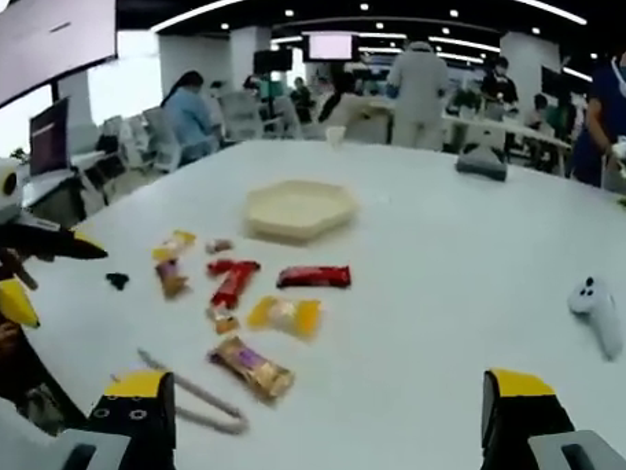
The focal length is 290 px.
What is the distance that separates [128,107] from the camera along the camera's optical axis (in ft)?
13.155

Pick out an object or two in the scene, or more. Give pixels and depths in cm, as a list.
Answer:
- container (299, 209): 55.5 cm

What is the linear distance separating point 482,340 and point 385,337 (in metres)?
0.112

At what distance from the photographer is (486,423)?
0.236ft

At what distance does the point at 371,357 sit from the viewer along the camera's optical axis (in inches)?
10.37

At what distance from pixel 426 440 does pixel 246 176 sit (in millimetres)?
743

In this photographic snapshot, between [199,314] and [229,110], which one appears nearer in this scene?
[199,314]

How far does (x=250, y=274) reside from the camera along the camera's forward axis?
0.385 m

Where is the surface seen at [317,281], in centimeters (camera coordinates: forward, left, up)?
(36.4, -0.6, -5.8)

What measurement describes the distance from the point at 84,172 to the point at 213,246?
6.869ft

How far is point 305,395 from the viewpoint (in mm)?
230

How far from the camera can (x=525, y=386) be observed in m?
0.071

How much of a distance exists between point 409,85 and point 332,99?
2.406 ft

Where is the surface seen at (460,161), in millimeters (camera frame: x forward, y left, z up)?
(796, -453, 230)

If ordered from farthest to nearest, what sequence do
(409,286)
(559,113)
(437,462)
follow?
1. (559,113)
2. (409,286)
3. (437,462)

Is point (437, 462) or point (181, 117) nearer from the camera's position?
point (437, 462)

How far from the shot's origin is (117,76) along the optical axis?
3624mm

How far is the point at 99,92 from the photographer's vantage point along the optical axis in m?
3.419
